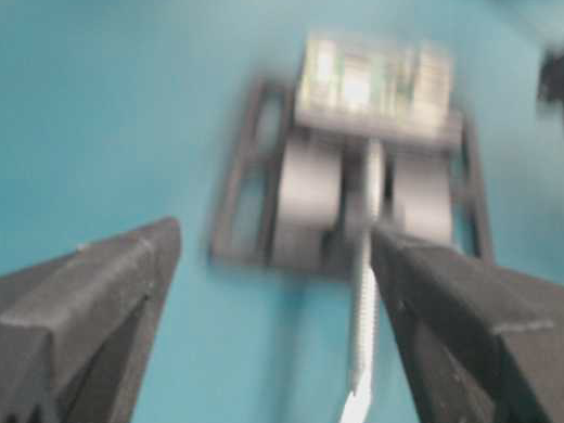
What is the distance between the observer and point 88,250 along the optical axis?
129mm

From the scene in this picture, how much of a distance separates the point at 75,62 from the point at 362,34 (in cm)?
22.9

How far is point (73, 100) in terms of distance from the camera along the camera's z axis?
45.9 centimetres

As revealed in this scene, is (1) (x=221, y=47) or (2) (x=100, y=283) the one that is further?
(1) (x=221, y=47)

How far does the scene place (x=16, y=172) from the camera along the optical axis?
0.41 metres

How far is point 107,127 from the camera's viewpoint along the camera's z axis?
17.62 inches

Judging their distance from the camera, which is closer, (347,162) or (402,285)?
(402,285)

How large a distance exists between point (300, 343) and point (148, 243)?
241 mm

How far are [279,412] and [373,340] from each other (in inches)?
2.41

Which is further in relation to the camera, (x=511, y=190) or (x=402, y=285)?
(x=511, y=190)

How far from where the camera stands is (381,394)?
0.35 meters

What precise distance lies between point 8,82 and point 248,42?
0.18 m

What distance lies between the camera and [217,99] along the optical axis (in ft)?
1.58

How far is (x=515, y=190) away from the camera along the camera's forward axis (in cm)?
46.8

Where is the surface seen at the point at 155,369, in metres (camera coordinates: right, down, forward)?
(-0.063, 0.079, 0.344)

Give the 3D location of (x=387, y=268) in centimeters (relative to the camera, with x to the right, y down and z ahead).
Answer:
(2.3, 1.2, 15.2)

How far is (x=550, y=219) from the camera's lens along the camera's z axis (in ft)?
1.49

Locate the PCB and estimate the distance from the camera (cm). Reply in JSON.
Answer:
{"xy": [373, 84], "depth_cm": 43.7}
